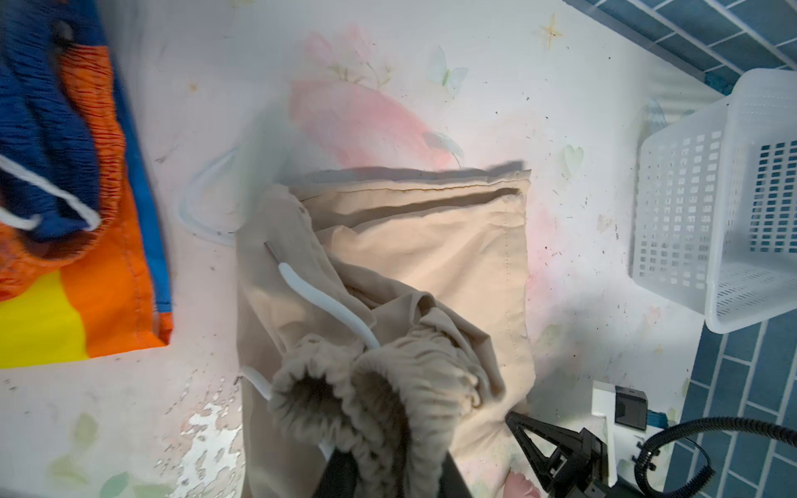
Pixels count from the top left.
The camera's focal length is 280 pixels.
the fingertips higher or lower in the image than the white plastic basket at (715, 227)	lower
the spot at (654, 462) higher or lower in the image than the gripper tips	lower
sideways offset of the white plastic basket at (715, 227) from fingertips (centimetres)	36.8 to the right
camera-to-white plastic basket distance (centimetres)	31.1
